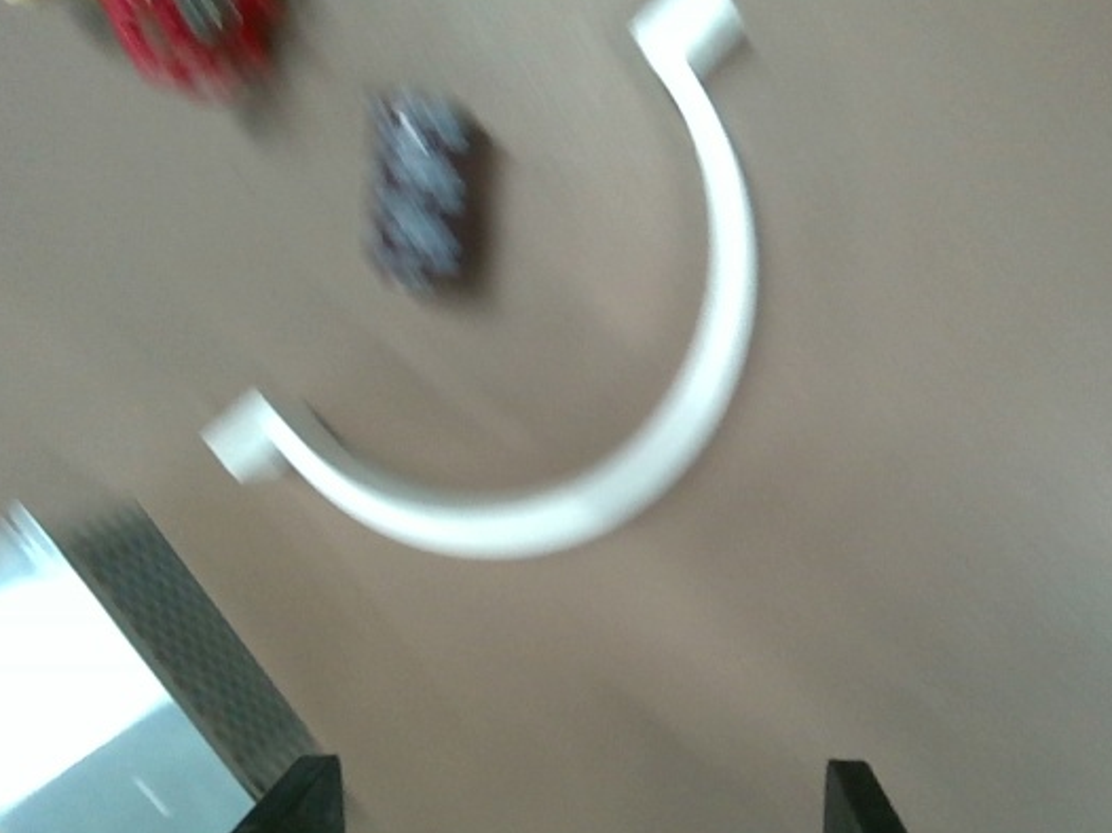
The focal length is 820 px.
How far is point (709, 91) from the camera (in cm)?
22.9
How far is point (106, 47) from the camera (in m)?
0.25
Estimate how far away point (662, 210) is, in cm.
23.8
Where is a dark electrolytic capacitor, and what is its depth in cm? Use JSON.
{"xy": [428, 144], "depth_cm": 21.9}
